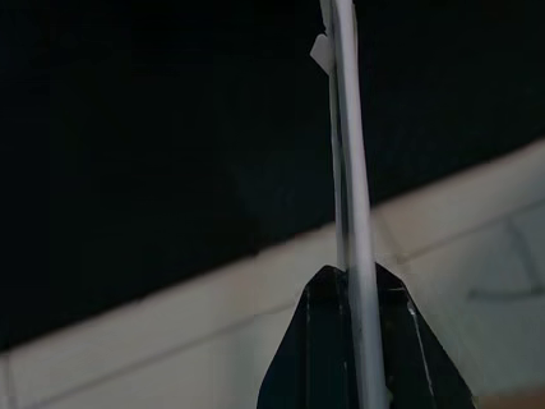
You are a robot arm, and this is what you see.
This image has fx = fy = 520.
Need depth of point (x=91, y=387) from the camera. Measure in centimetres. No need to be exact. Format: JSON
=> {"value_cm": 70}
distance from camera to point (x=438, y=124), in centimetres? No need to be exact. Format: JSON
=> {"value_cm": 88}
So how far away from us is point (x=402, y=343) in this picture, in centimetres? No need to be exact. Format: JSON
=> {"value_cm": 8}
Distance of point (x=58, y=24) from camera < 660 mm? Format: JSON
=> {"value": false}
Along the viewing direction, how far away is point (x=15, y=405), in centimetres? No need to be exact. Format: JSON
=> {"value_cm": 70}
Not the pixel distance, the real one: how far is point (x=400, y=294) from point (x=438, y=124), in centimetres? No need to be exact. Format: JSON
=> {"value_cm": 84}
